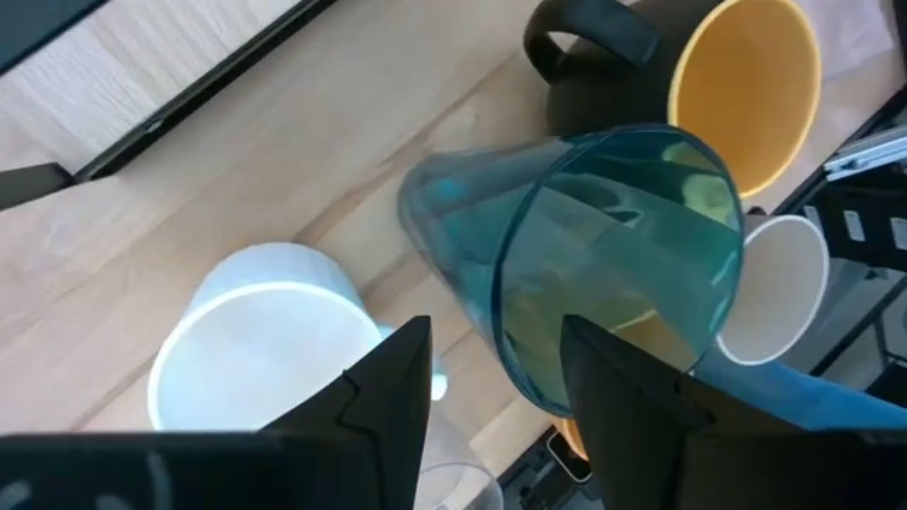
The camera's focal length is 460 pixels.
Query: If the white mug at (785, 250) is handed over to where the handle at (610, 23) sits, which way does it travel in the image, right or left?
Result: Left
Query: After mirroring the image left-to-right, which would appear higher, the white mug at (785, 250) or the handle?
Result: The handle
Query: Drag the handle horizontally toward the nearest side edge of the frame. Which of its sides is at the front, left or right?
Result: Right
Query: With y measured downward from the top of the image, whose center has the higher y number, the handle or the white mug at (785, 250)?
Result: The white mug
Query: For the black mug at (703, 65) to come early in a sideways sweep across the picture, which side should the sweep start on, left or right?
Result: Right
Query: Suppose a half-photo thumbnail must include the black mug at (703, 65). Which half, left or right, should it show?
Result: Right
